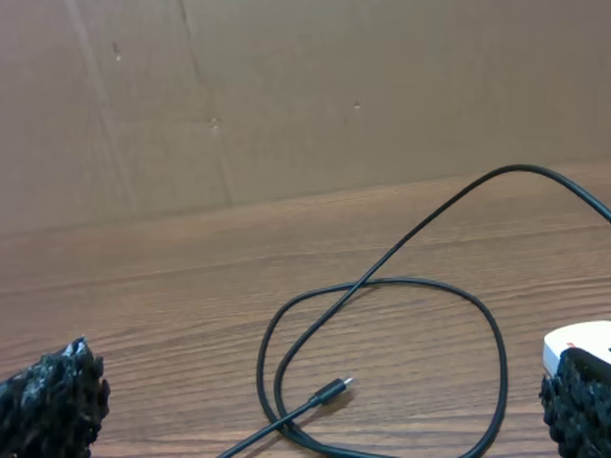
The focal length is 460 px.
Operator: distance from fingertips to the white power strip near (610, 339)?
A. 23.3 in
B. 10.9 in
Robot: B. 10.9 in
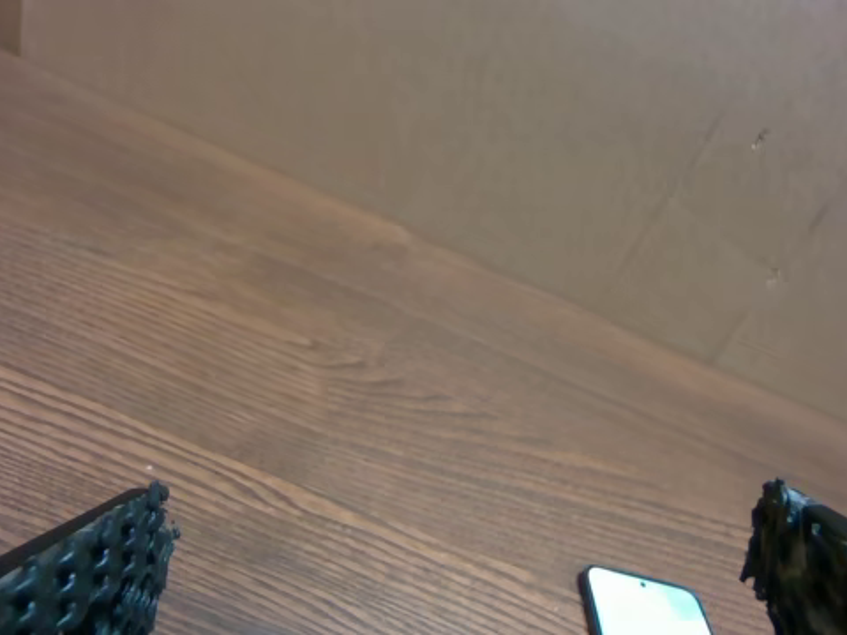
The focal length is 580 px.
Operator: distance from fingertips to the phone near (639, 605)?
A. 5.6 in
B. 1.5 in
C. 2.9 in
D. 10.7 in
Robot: D. 10.7 in
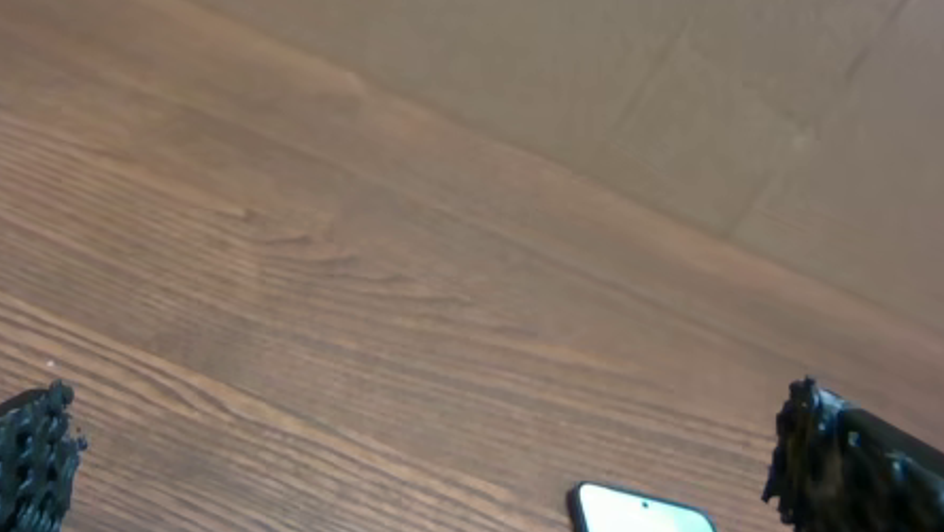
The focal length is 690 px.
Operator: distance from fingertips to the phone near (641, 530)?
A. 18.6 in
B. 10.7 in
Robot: B. 10.7 in
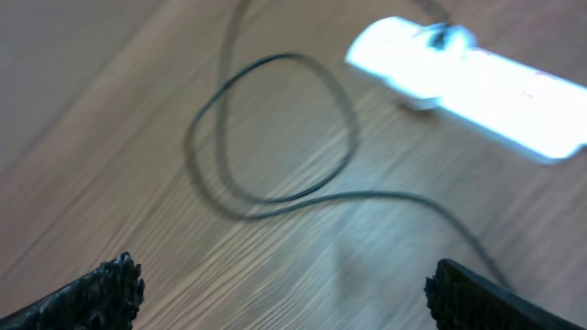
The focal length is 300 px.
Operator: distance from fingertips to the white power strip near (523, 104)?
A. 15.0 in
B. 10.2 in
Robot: B. 10.2 in
